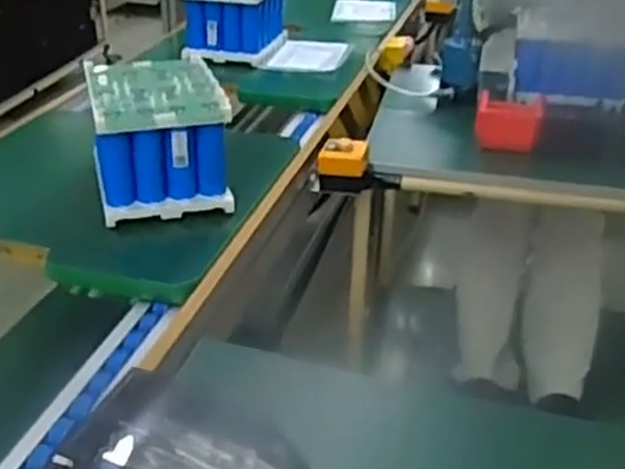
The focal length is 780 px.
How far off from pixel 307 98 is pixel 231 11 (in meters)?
0.24

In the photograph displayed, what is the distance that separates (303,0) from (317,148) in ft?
4.82

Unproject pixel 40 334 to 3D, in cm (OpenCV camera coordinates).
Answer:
(-50.5, 18.5, 142.6)

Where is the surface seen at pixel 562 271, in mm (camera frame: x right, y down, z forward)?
(537, 81, 1724)

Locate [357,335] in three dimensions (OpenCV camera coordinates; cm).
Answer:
(8.1, 18.4, 143.2)

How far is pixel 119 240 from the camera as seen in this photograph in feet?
3.30

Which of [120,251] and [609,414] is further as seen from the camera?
[609,414]

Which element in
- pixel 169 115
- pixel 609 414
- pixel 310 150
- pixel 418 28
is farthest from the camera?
pixel 418 28

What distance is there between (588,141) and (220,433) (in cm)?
96.3

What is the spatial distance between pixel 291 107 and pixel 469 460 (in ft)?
2.90

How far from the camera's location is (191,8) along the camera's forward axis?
5.210 ft

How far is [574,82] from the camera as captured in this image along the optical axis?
1.65 metres

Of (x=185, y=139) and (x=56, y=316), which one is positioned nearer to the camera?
(x=185, y=139)

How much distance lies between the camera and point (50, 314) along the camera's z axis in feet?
4.76

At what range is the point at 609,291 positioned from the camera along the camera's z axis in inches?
85.87

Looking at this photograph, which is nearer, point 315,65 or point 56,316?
point 56,316

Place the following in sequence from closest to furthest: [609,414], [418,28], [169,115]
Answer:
[169,115] → [609,414] → [418,28]

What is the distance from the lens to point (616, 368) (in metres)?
1.68

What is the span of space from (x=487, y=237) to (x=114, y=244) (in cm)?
95.6

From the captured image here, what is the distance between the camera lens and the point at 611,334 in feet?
5.64

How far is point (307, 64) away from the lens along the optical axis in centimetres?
164.4

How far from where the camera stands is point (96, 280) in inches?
35.85

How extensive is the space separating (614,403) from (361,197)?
0.76 metres
